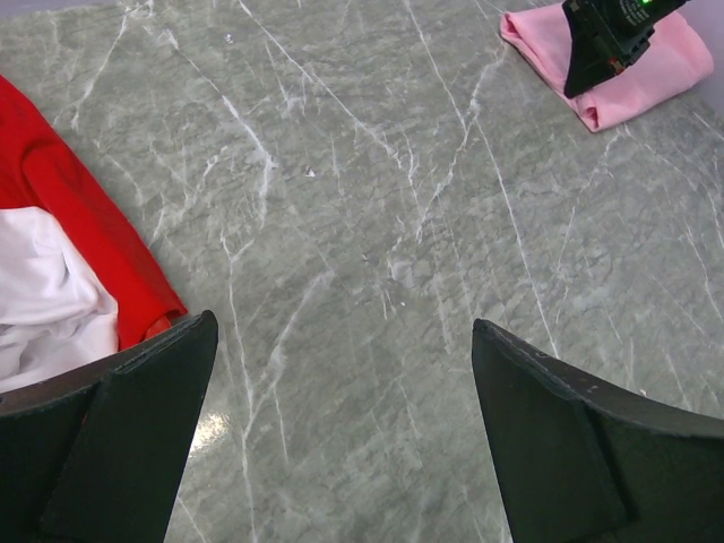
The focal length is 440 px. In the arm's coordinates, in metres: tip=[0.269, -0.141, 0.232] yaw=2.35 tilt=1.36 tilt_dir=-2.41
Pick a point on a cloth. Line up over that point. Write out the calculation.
Cloth: pixel (59, 313)
Spot straight below the gripper: (294, 424)
Gap right in the picture: about -0.157 m
Gap up in the picture: about 0.049 m
Picture right, in the arm's axes = (cos(yaw), sin(yaw)) = (cos(2.35), sin(2.35)) = (-0.703, 0.711)
Picture up, in the arm's axes = (-sin(yaw), cos(yaw)) = (-0.711, -0.703)
Move = gap right * picture right + gap up * picture up = -0.157 * (-0.703, 0.711) + 0.049 * (-0.711, -0.703) = (0.076, -0.146) m
New position = tip + move = (0.269, -0.141) + (0.076, -0.146) = (0.345, -0.287) m
Length of the move = sqrt(0.076^2 + (-0.146)^2) = 0.165 m
Lined up before the move (within 0.02 m)? 0.165 >= 0.02, so no
